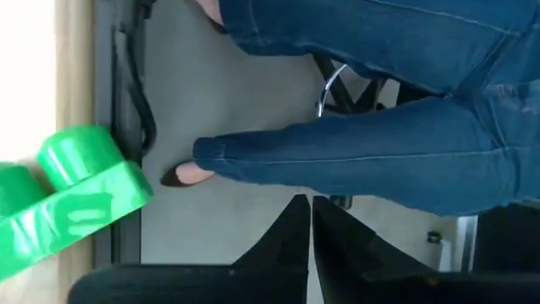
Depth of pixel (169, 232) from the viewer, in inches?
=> 35.5
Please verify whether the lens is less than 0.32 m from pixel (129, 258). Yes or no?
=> Yes.
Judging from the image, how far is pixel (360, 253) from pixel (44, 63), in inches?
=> 5.7
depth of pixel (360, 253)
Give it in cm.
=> 6.4
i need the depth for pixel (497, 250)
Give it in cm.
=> 143.3
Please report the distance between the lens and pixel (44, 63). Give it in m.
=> 0.128
